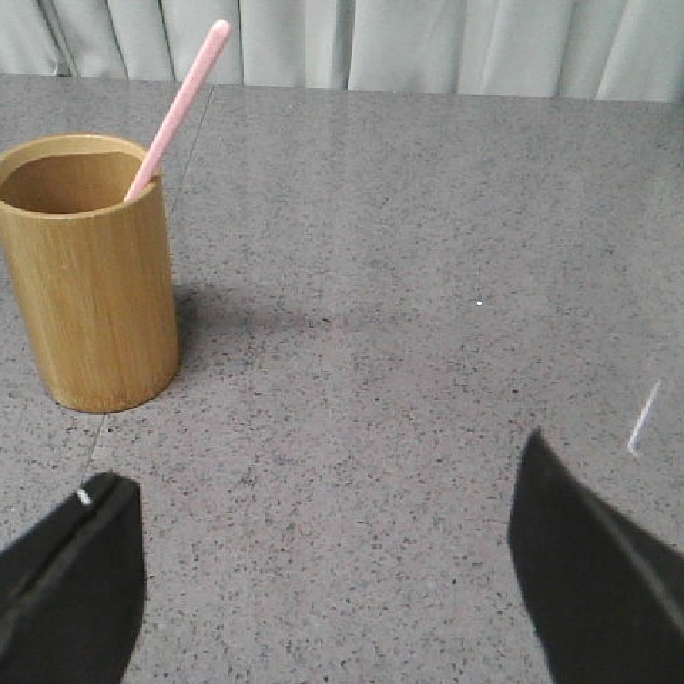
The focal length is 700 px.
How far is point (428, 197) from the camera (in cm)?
58.3
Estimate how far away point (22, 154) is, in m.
0.357
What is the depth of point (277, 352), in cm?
44.0
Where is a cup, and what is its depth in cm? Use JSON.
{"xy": [87, 255], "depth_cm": 32.6}
